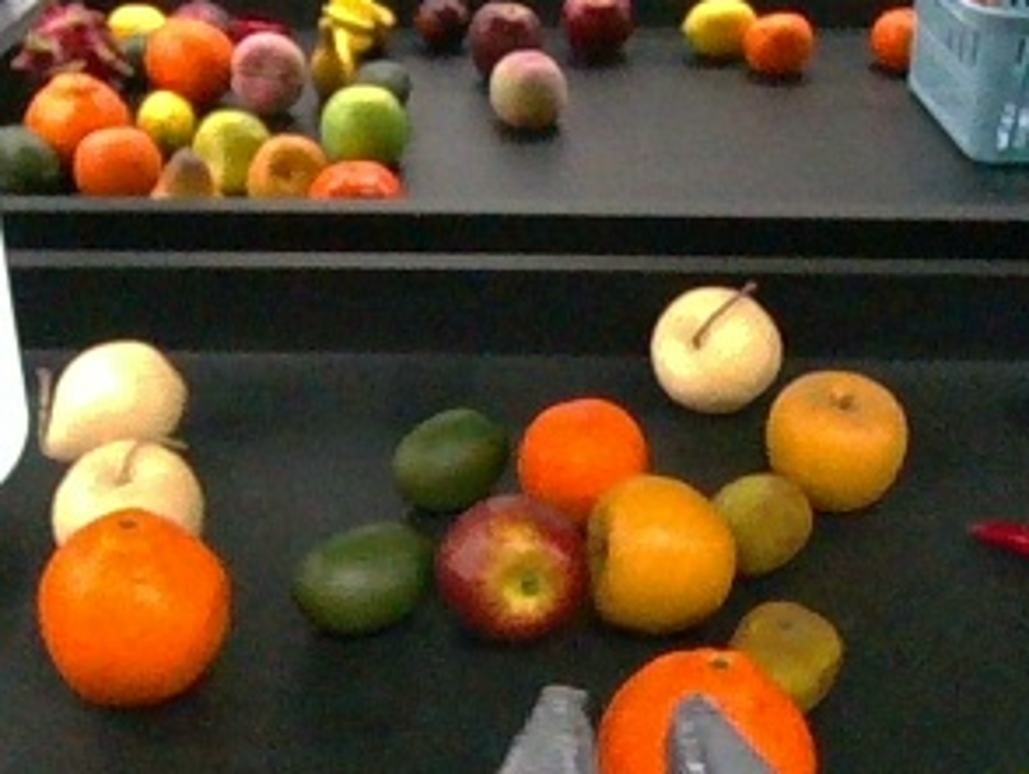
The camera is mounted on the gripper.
Operator: If this photo were flipped left-to-right, would the orange at <131, 604> appear to the left or right of the red apple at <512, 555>?
A: right
B: left
Robot: A
Operator: Would sliding the orange at <131, 604> rightward in the image start closing the horizontal gap to the lemon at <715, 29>?
A: no
B: yes
Robot: B
Operator: Suppose the image is cut down the middle and the two halves trade places. Would the lemon then sit in the right-hand half?
A: no
B: yes
Robot: A
Operator: Scanning the photo bottom row first and moving up, which gets encountered earlier, the red apple or the lemon?
A: the lemon
B: the red apple
Robot: B
